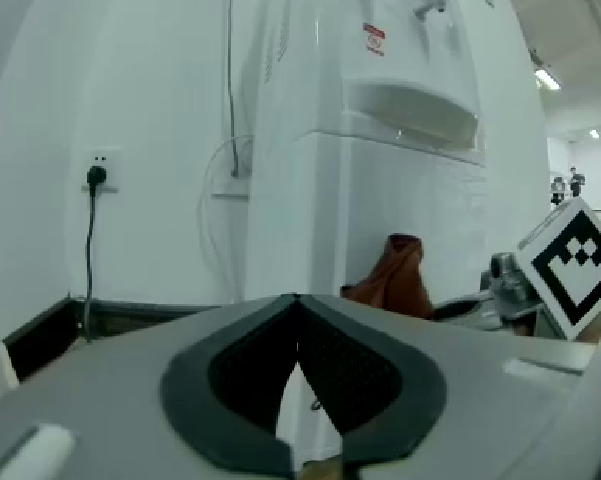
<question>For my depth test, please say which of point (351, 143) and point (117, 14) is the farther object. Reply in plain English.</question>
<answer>That's point (117, 14).</answer>
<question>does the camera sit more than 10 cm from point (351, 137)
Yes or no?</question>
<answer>yes</answer>
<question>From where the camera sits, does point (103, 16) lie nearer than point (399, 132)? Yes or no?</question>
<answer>no</answer>
